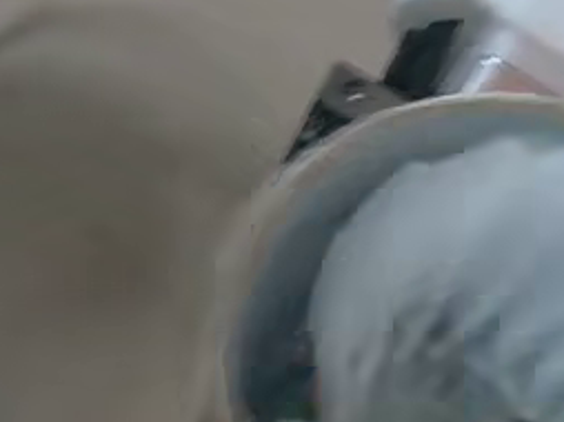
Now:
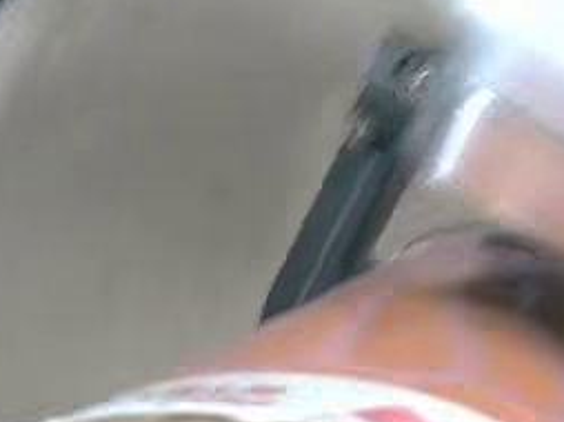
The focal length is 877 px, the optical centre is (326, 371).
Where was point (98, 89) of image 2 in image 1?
out of view
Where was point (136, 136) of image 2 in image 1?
[14, 135]
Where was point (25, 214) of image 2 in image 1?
out of view
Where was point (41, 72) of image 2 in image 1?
out of view
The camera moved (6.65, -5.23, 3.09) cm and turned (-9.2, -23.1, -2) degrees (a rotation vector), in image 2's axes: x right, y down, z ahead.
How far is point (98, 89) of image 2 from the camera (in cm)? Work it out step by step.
Same point in image 1: out of view, so can't triangulate
Estimated depth ≈ 23.5 cm
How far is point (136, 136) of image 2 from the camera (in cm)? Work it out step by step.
Same point in image 1: (14, 135)
Lens distortion: small
Corrected for the turn = (14, 135) rotated by (9.2, 23.1, 2) degrees = (384, -12)
Shift in x = 384 − 136 = 248 px
Pixels from centre = 384 − 326 = 58 px
Depth = (focal length × move right − pixels from centre × move ahead) ÷ shift = (877 × 6.65 − 58 × 3.09) ÷ 248 = (5832.05 − 179.22) ÷ 248 = 5652.83 ÷ 248 = 22.8 cm
